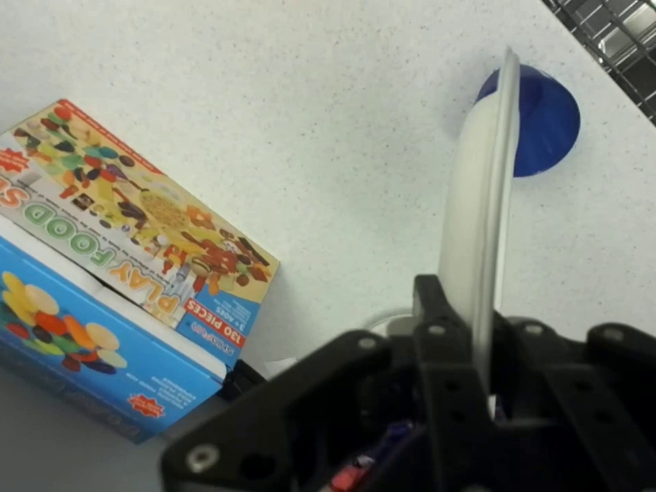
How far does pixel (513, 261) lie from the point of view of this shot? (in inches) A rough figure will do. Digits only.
21
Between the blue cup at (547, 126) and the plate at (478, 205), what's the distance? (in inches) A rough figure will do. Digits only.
10
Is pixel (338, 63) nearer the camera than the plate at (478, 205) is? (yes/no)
No
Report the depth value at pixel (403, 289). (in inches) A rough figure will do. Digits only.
23
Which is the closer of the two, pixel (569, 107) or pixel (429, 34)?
pixel (569, 107)
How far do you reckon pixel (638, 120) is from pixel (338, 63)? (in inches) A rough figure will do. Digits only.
10
